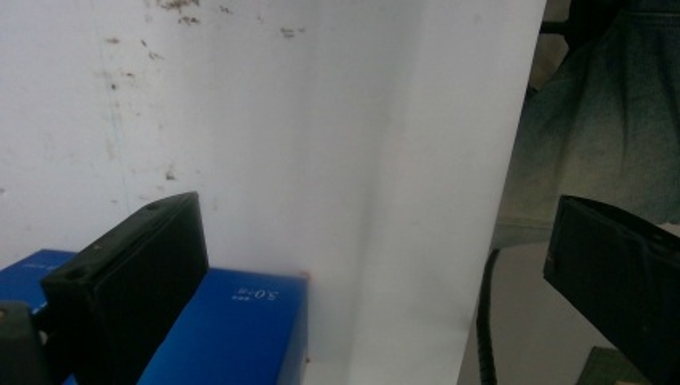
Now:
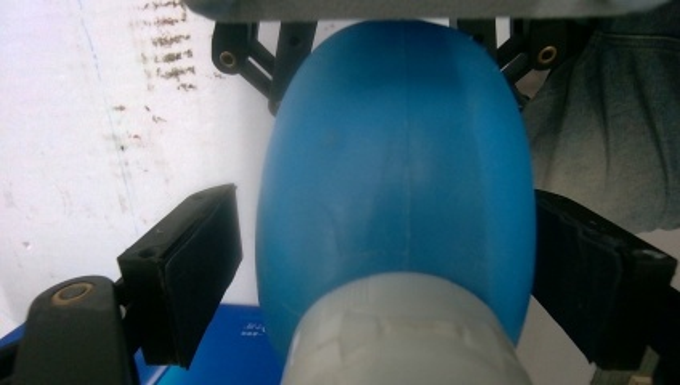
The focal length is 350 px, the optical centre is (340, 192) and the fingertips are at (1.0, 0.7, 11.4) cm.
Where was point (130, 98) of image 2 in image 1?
[125, 30]
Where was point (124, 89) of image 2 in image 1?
[119, 18]
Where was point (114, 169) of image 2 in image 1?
[103, 110]
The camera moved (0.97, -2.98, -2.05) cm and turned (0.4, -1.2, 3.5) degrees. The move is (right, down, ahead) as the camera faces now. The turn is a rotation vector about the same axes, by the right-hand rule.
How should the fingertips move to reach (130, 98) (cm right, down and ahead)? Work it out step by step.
Match in image 1: (125, 30)
Lens distortion: small
With the camera's turn undone = (125, 30) rotated by (-0.4, 1.2, -3.5) degrees = (126, 48)
Disparity in y = 48 − 98 = -50 px
Pixels from centre = 48 − 192 = -144 px
Depth = (focal length × move down − pixels from centre × move ahead) / disparity = (350 × (-2.98) − (-144) × (-2.05)) / (-50) = (-1043 − 295.2) / (-50) = -1338.2 / (-50) = 26.8 cm
Right of the camera ≈ -16.2 cm
Down from the camera ≈ -7.3 cm
Offset = (right, down, depth) − fingertips = (-16.2, -7.3, 26.8) − (1.0, 0.7, 11.4) = (-17.2, -8.0, 15.4) cm
Would closing now pinch that exact spot? no
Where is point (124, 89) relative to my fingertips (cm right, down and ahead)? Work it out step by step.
Match in image 1: (119, 18)
Lens distortion: small
With the camera's turn undone = (119, 18) rotated by (-0.4, 1.2, -3.5) degrees = (120, 37)
Disparity in y = 37 − 89 = -52 px
Pixels from centre = 37 − 192 = -155 px
Depth = (focal length × move down − pixels from centre × move ahead) / disparity = (350 × (-2.98) − (-155) × (-2.05)) / (-52) = (-1043 − 317.75) / (-52) = -1360.75 / (-52) = 26.2 cm
Right of the camera ≈ -16.4 cm
Down from the camera ≈ -7.9 cm
Offset = (right, down, depth) − fingertips = (-16.4, -7.9, 26.2) − (1.0, 0.7, 11.4) = (-17.4, -8.6, 14.8) cm
Would closing now pinch that exact spot? no
